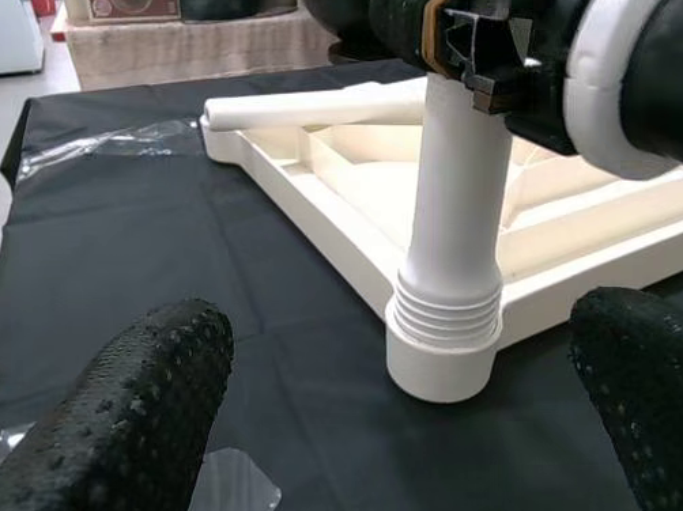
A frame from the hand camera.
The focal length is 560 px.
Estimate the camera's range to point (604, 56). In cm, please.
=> 11.9 centimetres.
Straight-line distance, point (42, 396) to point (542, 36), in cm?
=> 25.6 centimetres.
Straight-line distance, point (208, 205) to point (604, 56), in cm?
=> 33.2 centimetres.
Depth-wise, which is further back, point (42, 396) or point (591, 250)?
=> Point (591, 250).
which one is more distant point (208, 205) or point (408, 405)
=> Point (208, 205).
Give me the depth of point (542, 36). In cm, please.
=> 13.3 centimetres.
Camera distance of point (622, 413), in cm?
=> 8.2 centimetres.
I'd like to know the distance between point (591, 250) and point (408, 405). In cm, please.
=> 15.9 centimetres.
